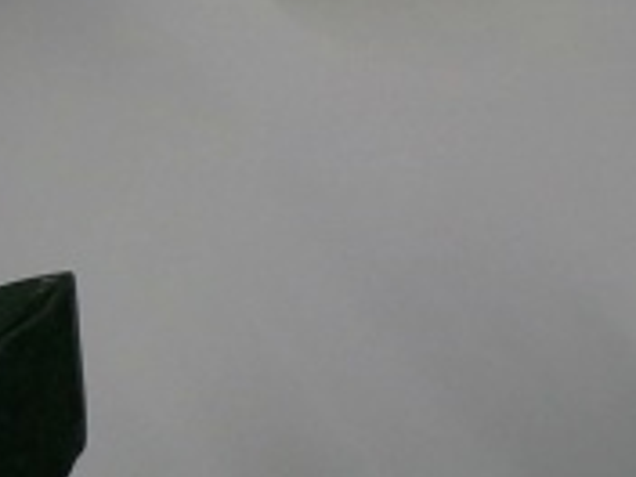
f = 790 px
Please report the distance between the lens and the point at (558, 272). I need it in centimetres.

roughly 21.1 cm

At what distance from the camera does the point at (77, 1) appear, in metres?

roughly 0.328 m

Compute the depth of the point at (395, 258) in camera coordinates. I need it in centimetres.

roughly 22.0 cm

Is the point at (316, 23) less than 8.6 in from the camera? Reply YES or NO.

NO

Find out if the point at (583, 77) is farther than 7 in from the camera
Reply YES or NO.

YES

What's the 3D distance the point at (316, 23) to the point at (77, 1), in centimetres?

roughly 10.2 cm

